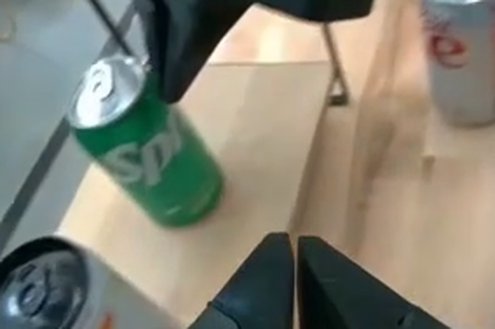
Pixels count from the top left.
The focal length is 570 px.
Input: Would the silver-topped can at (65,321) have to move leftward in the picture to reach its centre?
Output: no
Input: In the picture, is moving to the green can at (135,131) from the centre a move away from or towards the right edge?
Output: away from
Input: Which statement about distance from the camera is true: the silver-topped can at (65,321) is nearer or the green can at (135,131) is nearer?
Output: the silver-topped can is nearer
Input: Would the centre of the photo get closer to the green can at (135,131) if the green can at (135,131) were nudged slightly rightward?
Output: yes
